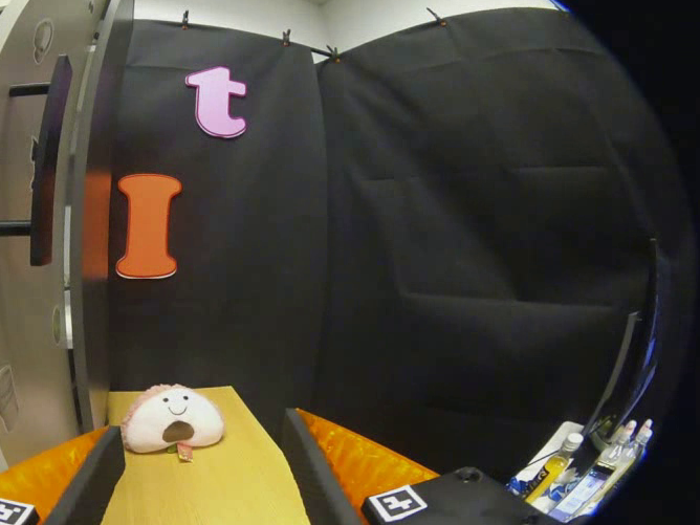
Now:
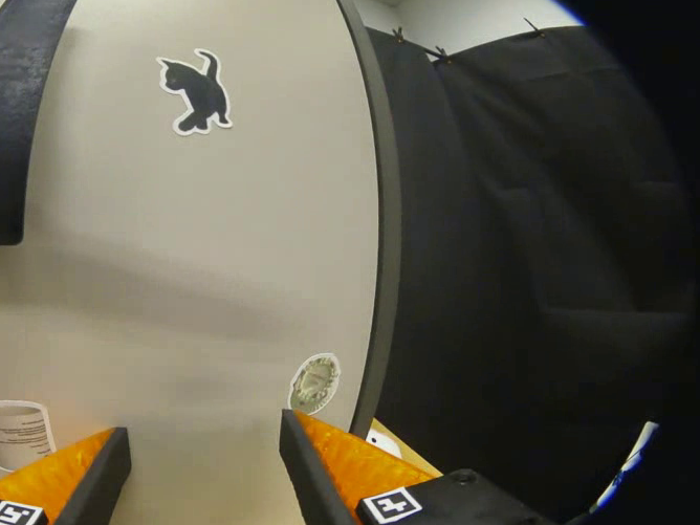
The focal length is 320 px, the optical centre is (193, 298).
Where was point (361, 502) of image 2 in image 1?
on the gripper
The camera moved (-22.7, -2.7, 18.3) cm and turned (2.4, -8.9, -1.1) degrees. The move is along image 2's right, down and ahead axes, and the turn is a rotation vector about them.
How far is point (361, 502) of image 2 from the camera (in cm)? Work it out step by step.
Same point in image 1: it moves with the camera, so can't triangulate
Depth ~ 6.3 cm
